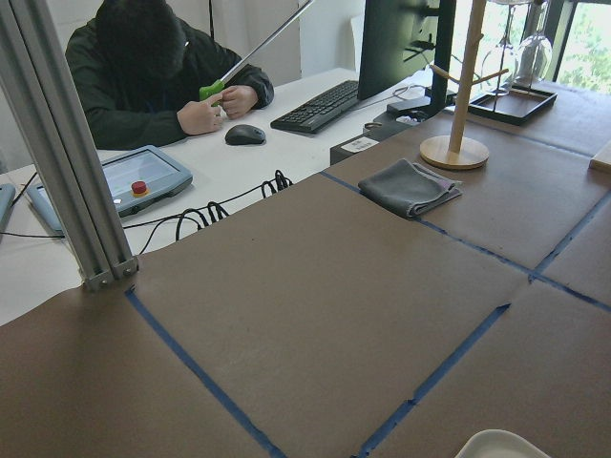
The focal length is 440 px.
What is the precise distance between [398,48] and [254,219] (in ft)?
2.030

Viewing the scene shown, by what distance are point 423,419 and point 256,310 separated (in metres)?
0.223

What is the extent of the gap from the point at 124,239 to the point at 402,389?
1.243ft

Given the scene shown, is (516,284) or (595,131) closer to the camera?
(516,284)

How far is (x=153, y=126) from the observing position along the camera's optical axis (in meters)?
1.156

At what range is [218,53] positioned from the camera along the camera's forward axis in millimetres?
1433

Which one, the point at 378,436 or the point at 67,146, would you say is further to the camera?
the point at 67,146

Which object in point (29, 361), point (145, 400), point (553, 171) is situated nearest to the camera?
point (145, 400)

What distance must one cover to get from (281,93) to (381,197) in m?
0.892

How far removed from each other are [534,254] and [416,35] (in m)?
0.714

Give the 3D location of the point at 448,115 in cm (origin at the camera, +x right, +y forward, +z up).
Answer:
(32.2, 100.5, 26.2)

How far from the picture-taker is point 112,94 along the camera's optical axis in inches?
48.20

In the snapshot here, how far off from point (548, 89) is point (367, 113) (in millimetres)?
474

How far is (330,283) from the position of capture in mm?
569

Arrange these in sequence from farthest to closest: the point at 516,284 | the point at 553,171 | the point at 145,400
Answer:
the point at 553,171 → the point at 516,284 → the point at 145,400

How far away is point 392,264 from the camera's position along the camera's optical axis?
1.953ft

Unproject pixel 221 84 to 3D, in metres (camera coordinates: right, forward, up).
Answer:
(-0.236, 1.247, 0.414)

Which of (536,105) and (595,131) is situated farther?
(536,105)

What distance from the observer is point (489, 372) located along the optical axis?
0.454 m

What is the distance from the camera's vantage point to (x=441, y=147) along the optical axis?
849mm

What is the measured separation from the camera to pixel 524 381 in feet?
1.456

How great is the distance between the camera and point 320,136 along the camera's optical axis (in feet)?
3.891

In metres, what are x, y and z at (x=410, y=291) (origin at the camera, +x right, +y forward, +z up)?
(0.130, 0.553, -0.075)
